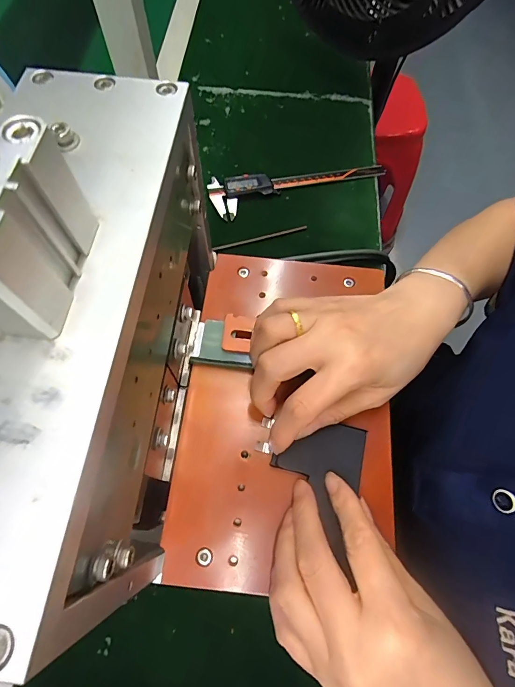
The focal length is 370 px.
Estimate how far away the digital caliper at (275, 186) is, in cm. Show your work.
Edges: (206, 187), (385, 173)
Physical span ≈ 23.3 cm
Span in pixels = sqrt((385 - 206)^2 + (187 - 173)^2) = 180 px
Depth = focal length * physical span / span in pixels = 370 * 23.3 / 180 = 47.9 cm
